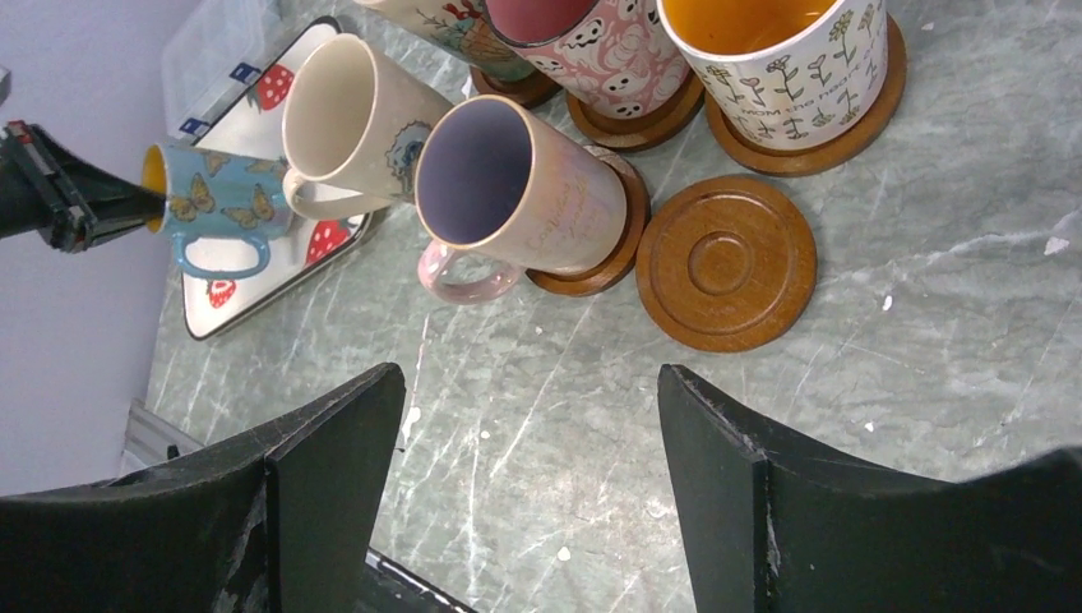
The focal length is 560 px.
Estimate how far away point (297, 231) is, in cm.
59.2
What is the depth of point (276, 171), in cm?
56.0
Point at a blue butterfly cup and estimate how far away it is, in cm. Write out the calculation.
Pixel: (220, 188)
Edge pixels: (165, 207), (287, 227)
Apparent span = sqrt((287 - 165)**2 + (227 - 207)**2) = 124 px
Physical span ~ 11.1 cm
Distance = focal length * physical span / apparent span = 560 * 11.1 / 124 = 50.1 cm
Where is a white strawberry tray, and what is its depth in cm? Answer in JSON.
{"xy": [245, 133], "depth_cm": 66.7}
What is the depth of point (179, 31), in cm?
73.5
